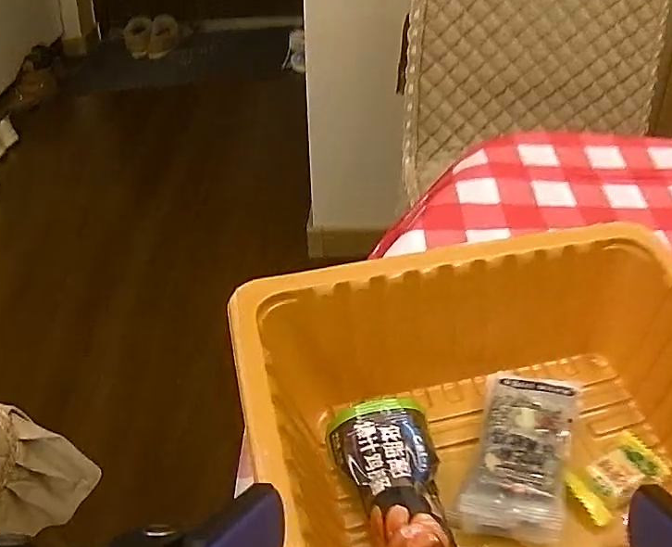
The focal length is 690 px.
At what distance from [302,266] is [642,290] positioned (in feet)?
4.286

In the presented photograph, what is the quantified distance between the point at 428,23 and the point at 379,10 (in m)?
0.255

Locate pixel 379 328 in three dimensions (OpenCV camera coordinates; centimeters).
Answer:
(2.0, 2.6, 32.6)

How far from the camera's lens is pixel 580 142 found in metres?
0.534

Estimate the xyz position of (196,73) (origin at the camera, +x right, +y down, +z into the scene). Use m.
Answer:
(-0.545, -0.755, 2.530)

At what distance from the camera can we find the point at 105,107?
236.6 cm

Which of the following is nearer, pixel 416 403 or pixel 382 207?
pixel 416 403

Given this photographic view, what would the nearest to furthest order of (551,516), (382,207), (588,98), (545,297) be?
(551,516), (545,297), (588,98), (382,207)

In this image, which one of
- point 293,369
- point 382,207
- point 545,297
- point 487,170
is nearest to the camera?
point 293,369

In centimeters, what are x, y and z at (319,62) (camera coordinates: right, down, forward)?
(-4.2, -41.7, 133.5)

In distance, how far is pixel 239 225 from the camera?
5.759 ft

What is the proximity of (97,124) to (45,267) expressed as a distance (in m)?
0.768

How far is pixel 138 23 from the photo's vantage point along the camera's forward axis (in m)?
2.764

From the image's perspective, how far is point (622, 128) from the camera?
3.681 feet

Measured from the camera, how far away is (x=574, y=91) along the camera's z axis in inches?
43.02

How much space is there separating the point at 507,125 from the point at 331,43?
39.9 centimetres

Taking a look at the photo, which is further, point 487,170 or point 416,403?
point 487,170

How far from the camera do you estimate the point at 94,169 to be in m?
2.030

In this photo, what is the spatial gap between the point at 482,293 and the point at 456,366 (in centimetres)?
4.1

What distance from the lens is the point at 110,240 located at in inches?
68.52

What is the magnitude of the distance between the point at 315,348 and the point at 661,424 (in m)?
0.173

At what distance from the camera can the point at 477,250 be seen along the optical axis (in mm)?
327

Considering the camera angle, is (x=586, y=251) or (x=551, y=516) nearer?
(x=551, y=516)
